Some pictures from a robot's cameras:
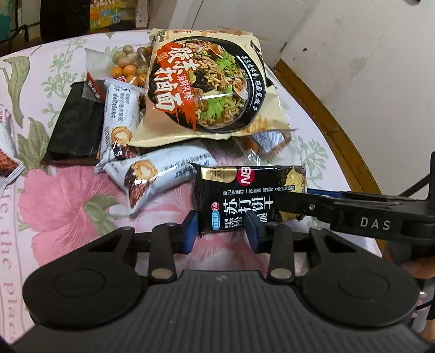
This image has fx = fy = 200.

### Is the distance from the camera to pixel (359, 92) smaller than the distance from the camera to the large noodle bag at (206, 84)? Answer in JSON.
{"value": false}

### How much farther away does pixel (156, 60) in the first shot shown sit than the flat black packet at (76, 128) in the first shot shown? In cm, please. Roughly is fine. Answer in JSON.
{"value_cm": 3}

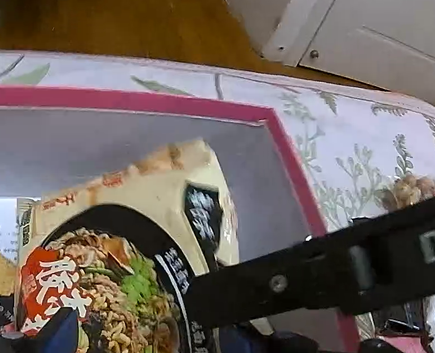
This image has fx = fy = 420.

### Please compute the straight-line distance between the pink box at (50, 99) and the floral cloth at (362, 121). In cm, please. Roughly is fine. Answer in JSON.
{"value_cm": 41}

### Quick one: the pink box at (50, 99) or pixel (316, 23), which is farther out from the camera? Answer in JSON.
{"value": "pixel (316, 23)"}

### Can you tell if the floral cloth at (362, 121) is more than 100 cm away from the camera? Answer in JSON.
{"value": false}

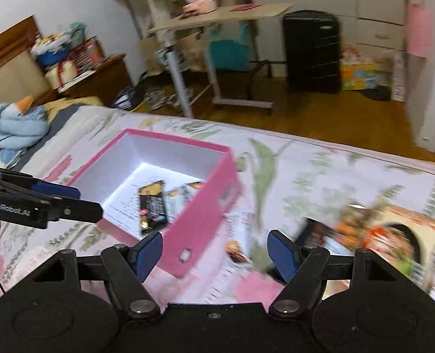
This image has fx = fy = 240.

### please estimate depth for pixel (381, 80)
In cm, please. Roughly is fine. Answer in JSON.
{"value_cm": 136}

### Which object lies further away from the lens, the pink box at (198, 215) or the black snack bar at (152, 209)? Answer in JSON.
{"value": "black snack bar"}

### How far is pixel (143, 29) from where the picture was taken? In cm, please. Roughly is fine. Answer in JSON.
{"value_cm": 171}

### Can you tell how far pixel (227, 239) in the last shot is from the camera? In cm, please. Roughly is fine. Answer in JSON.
{"value_cm": 40}

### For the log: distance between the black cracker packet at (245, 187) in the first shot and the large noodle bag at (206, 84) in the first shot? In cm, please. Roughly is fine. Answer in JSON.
{"value_cm": 10}

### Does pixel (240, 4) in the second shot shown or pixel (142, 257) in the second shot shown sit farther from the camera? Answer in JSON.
{"value": "pixel (240, 4) in the second shot shown"}

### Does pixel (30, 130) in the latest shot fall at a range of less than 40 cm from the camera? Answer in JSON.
{"value": false}

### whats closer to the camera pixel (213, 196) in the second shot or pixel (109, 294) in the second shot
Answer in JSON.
{"value": "pixel (109, 294) in the second shot"}

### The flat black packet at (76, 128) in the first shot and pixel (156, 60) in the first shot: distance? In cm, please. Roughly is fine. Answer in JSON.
{"value_cm": 11}

